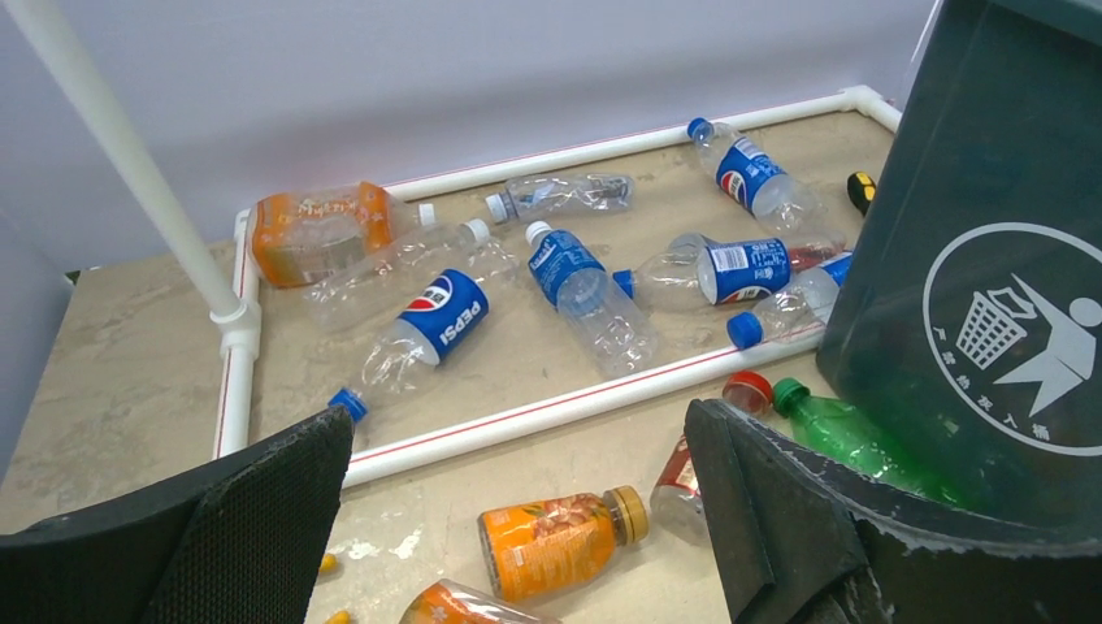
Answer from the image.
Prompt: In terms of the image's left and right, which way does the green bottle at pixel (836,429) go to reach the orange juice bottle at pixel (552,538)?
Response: left

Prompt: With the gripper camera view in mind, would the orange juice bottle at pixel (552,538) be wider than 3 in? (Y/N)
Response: N.

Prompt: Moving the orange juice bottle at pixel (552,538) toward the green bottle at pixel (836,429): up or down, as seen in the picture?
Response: up

